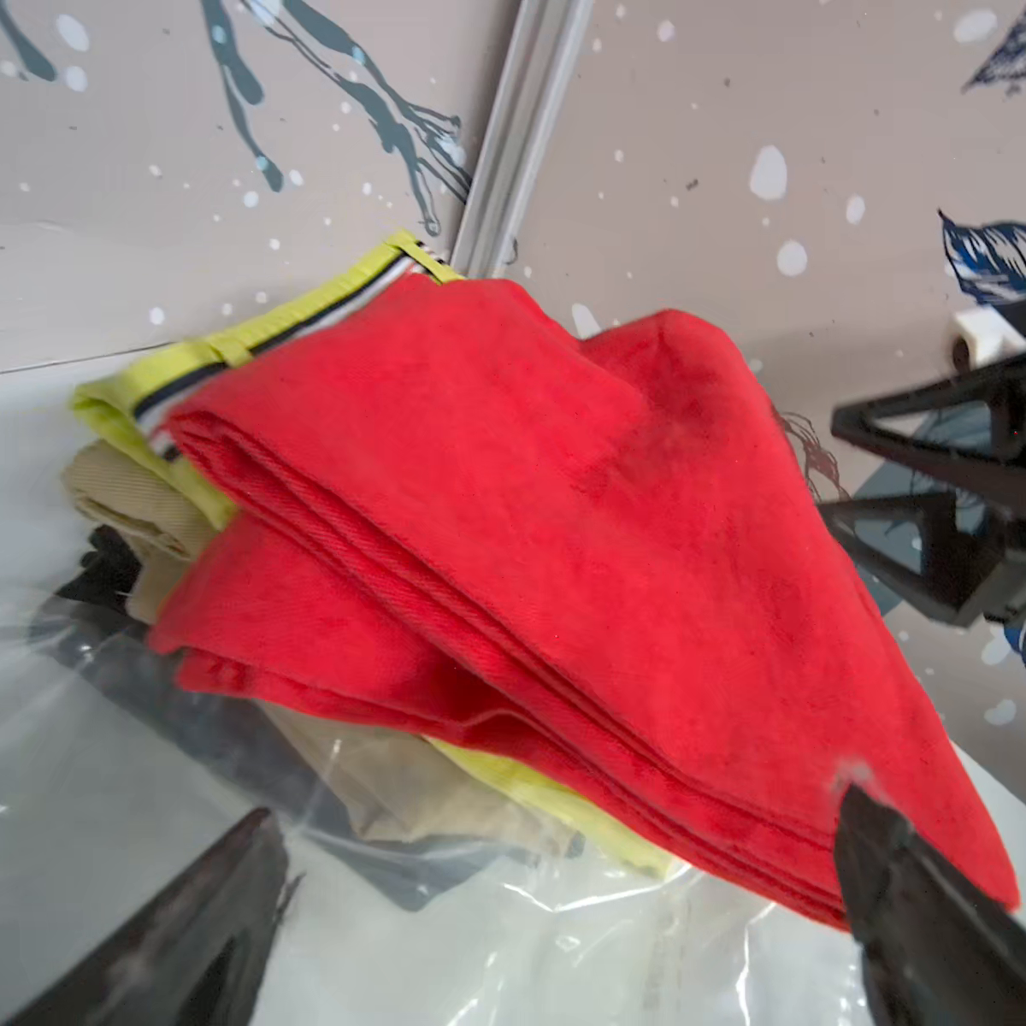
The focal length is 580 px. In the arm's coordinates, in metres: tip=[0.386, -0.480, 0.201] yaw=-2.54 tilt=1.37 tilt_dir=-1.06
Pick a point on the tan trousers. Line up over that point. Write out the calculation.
Tan trousers: at (126, 497)
Spot straight below the gripper: below the image
Offset right in the image ≈ -0.134 m
Offset up in the image ≈ 0.125 m
Image right, in the arm's axes = (cos(yaw), sin(yaw)) = (cos(-2.54), sin(-2.54)) = (-0.824, -0.566)
Image up, in the arm's axes = (-sin(yaw), cos(yaw)) = (0.566, -0.824)
Move = offset right × image right + offset up × image up = -0.134 × (-0.824, -0.566) + 0.125 × (0.566, -0.824) = (0.181, -0.027) m
New position = tip + move = (0.386, -0.480) + (0.181, -0.027) = (0.567, -0.507) m
Length of the move = √(0.181² + (-0.027)²) = 0.183 m
Lined up before moving (within 0.02 m)? 0.183 ≥ 0.02, so no
